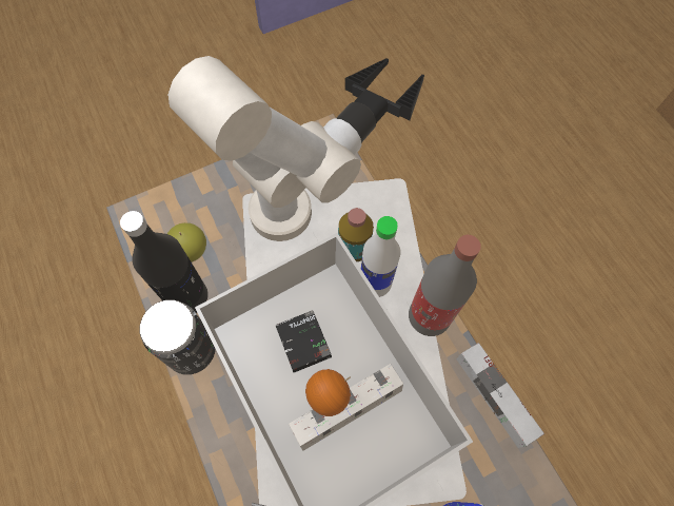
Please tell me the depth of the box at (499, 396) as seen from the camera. I'd say 34.4 in.
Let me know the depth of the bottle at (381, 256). About 33.0 in.
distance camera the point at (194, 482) Looks like 66.6 in.
